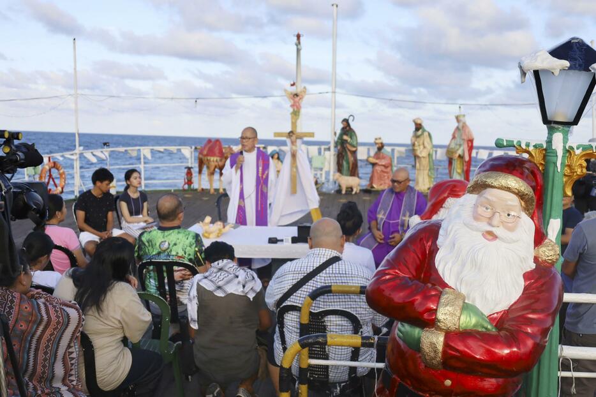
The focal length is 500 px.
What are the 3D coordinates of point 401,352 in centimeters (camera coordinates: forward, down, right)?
(181, 56, 38)

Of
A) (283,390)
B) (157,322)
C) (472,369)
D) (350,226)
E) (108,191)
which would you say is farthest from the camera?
(108,191)

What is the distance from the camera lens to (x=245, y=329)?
9.88ft

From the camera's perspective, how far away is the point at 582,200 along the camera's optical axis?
5.09m

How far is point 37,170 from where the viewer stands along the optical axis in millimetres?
10844

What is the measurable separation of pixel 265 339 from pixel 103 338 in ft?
3.60

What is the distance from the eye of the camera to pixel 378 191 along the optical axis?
1318cm

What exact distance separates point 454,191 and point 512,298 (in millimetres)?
902

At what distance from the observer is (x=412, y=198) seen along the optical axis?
503 centimetres

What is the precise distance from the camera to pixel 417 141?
13.1 metres

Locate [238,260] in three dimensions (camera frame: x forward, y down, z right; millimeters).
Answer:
(5547, 696, -660)

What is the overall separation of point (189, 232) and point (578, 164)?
2.66 meters

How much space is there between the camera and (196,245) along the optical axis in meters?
3.74

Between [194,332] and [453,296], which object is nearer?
[453,296]

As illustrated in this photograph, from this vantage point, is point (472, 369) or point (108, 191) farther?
point (108, 191)

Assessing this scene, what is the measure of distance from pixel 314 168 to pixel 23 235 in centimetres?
974

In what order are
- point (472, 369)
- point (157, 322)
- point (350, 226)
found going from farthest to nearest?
point (350, 226), point (157, 322), point (472, 369)

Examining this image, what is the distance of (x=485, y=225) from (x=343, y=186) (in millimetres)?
11045

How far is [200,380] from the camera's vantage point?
10.4 ft

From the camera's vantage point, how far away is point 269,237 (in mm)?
5223

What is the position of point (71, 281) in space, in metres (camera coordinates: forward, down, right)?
(2.80, 0.47, -1.28)

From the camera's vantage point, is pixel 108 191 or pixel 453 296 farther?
pixel 108 191

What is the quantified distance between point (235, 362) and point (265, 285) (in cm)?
235
